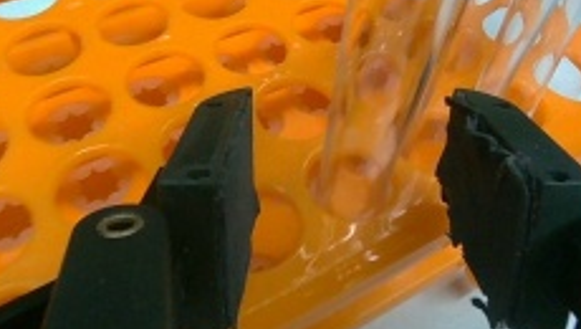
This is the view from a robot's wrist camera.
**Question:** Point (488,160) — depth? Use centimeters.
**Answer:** Approximately 7.9 cm.

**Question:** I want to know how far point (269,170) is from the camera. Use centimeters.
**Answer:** I'd say 11.5 cm.

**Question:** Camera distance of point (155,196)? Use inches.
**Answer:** Estimated at 3.0 in.

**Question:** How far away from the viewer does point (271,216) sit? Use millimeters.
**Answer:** 112 mm, roughly.

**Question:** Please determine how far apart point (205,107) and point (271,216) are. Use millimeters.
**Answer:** roughly 30 mm

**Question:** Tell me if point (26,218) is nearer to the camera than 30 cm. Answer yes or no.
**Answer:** Yes

